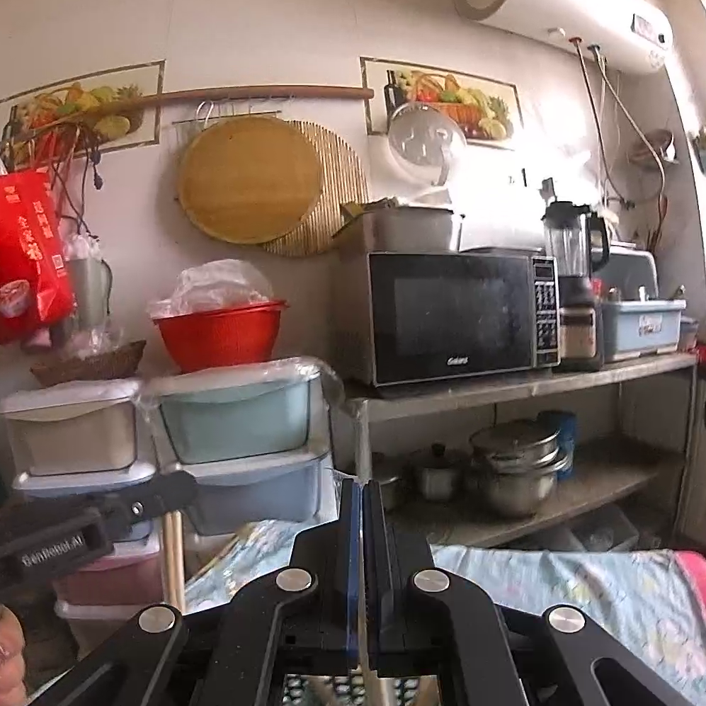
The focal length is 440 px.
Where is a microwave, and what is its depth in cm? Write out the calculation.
Position in the image: (412, 318)
Edges: (445, 252), (445, 378)
Apparent size = 378 - 252 = 126 px
Actual size ≈ 25.7 cm
Distance from the camera = focal length * actual size / apparent size = 440 * 25.7 / 126 = 89.7 cm
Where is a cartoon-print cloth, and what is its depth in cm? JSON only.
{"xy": [644, 600], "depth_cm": 44.1}
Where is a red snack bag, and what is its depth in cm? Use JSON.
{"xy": [3, 219], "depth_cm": 65.7}
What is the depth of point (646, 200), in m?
1.34
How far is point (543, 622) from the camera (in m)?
0.07
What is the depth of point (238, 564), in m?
0.65
